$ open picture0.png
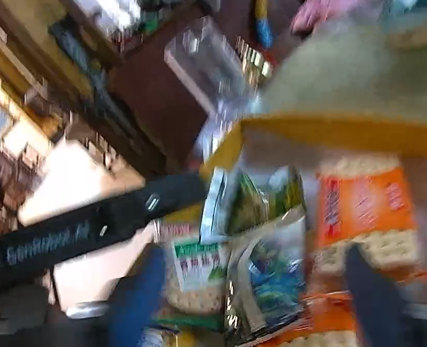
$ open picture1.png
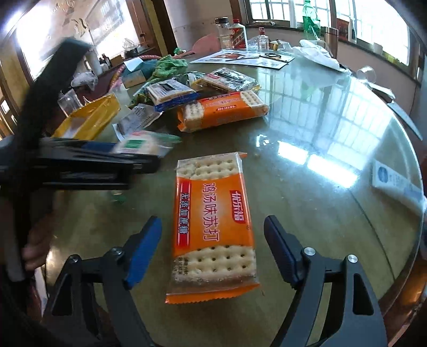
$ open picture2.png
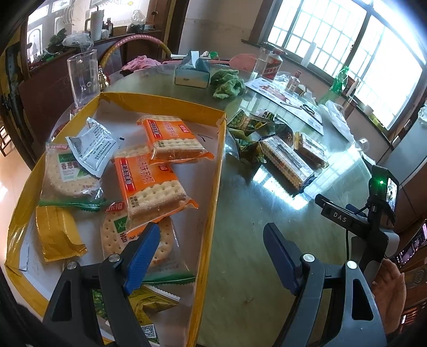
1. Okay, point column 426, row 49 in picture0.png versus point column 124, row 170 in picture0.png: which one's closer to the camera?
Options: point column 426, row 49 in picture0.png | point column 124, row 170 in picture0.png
point column 426, row 49 in picture0.png
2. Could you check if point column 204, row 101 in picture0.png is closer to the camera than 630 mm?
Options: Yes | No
Yes
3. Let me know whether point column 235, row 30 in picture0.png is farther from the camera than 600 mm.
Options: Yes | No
Yes
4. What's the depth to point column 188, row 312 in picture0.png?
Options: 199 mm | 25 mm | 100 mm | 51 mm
199 mm
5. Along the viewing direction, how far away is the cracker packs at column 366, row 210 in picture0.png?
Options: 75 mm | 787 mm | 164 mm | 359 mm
164 mm
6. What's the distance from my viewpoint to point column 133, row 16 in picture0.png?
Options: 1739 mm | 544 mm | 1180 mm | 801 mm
1180 mm
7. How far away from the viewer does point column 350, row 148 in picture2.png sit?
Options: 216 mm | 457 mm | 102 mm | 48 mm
457 mm
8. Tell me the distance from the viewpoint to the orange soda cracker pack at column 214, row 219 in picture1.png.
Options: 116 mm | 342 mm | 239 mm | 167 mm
116 mm
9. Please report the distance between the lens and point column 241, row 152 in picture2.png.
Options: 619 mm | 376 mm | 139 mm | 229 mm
229 mm
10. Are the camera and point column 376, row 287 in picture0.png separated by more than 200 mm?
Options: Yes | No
No
